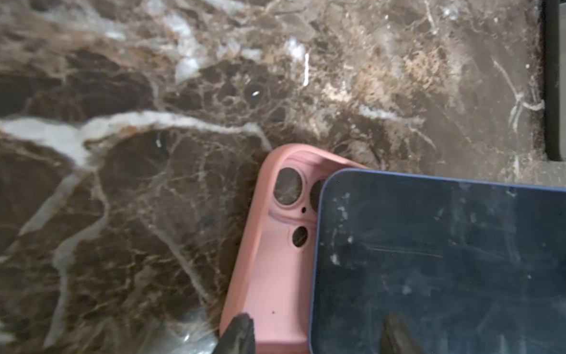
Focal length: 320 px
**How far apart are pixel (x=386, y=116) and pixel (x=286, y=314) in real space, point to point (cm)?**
Approx. 9.5 centimeters

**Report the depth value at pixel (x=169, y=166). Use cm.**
Approx. 10.6 centimeters

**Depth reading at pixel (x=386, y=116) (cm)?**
Approx. 15.3 centimeters

